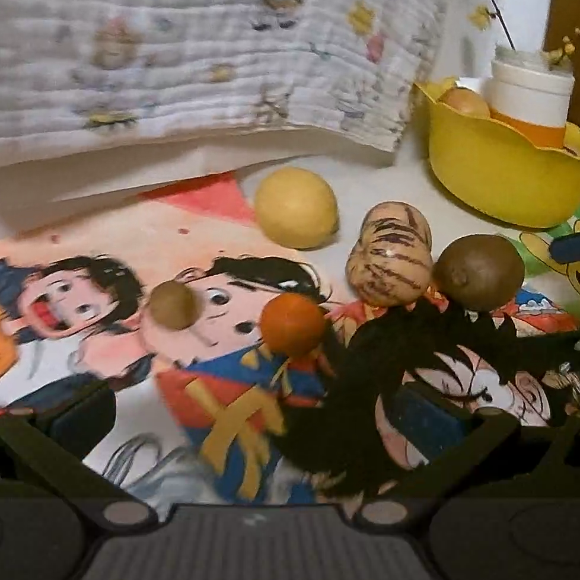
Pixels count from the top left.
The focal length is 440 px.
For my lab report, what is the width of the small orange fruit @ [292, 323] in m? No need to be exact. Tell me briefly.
It measures about 0.03 meters.
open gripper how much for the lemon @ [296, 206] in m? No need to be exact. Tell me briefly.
I'd estimate 0.06 meters.
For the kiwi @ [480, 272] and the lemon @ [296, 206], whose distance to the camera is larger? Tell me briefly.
The lemon is the farther one.
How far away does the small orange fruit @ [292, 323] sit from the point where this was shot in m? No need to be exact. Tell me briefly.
Estimated at 0.22 meters.
